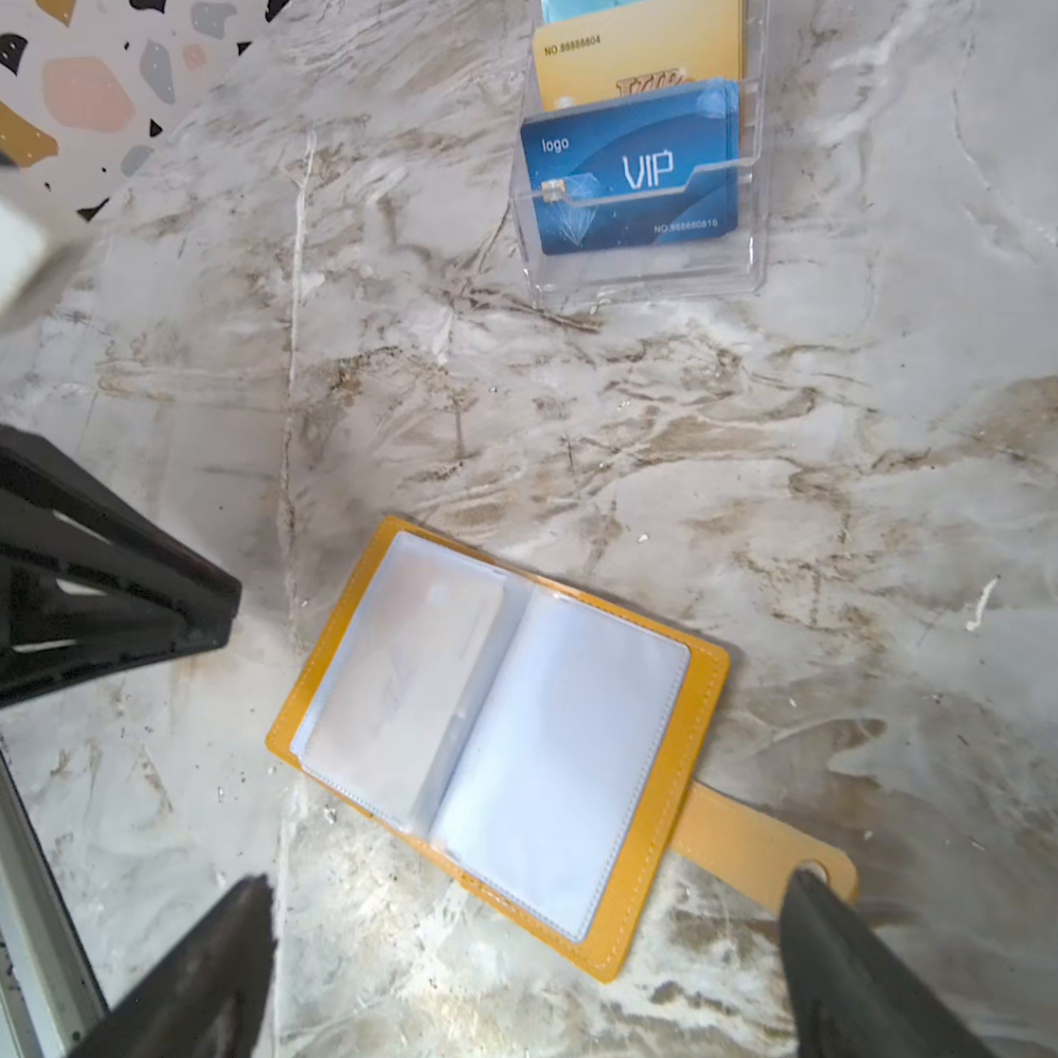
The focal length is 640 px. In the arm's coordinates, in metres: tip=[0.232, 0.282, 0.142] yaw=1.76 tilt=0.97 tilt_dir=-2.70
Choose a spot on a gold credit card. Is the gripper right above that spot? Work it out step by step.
Gold credit card: at (669, 40)
Spot straight below the gripper: (652, 893)
Gap right in the image ≈ 0.044 m
Gap up in the image ≈ 0.290 m
Image right, in the arm's axes = (cos(yaw), sin(yaw)) = (cos(1.76), sin(1.76)) = (-0.188, 0.982)
Image up, in the arm's axes = (-sin(yaw), cos(yaw)) = (-0.982, -0.188)
Move = gap right × image right + gap up × image up = 0.044 × (-0.188, 0.982) + 0.290 × (-0.982, -0.188) = (-0.293, -0.011) m
Goal = tip + move = (0.232, 0.282) + (-0.293, -0.011) = (-0.061, 0.271) m
Distance to move = √((-0.293)² + (-0.011)²) = 0.293 m
Lined up (within 0.02 m)? 0.293 ≥ 0.02, so no
